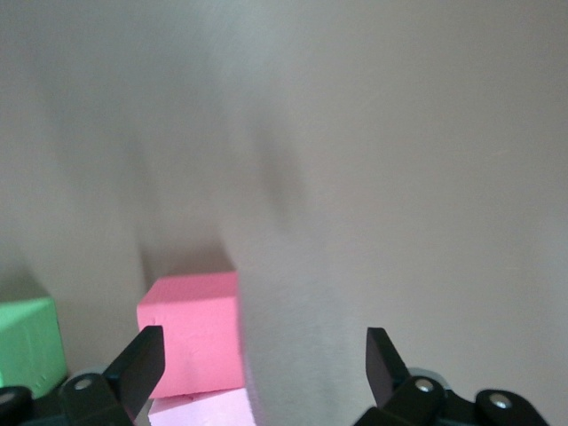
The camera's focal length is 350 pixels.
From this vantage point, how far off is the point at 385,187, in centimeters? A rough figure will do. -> 27
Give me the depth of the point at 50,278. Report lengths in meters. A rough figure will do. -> 0.25
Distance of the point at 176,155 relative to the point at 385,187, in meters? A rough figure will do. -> 0.16
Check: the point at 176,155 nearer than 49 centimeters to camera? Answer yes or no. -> Yes
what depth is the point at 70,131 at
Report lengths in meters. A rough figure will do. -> 0.24
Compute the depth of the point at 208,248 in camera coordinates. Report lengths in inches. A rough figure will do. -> 10
